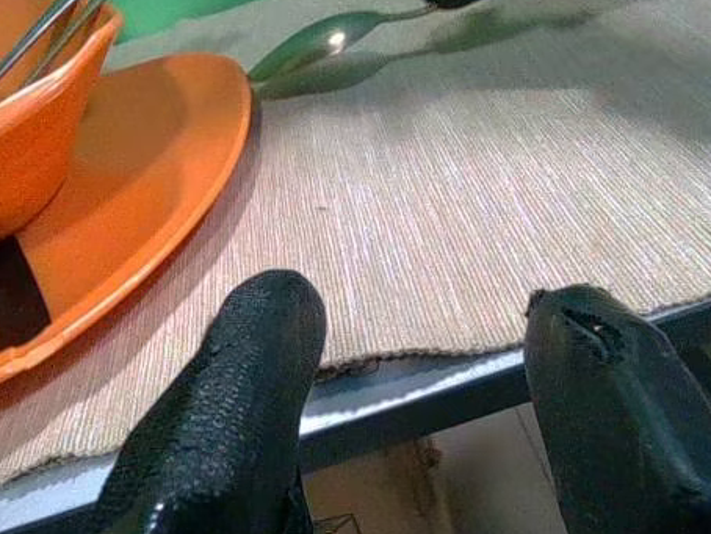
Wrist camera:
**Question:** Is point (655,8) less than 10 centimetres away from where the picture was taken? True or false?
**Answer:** false

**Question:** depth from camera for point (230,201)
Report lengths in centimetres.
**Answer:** 23.9 centimetres

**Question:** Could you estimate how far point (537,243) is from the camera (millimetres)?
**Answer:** 182 millimetres

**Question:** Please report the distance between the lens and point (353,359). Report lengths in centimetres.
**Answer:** 16.7 centimetres

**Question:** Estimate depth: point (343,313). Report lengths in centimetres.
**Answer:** 18.0 centimetres

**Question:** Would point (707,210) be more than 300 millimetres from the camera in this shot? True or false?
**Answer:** false

